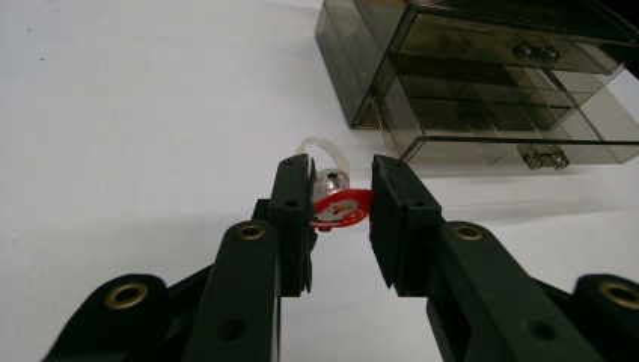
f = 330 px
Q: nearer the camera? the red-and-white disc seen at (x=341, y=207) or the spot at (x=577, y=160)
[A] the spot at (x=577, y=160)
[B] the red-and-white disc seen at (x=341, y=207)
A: B
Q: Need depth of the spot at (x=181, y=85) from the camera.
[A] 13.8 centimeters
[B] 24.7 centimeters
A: B
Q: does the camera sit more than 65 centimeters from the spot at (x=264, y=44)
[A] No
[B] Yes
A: A
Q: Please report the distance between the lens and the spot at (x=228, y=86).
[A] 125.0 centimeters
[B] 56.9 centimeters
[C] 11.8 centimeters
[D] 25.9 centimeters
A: D
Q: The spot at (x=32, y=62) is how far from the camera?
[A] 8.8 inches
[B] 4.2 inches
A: A
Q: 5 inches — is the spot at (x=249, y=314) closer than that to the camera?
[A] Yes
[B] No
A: A
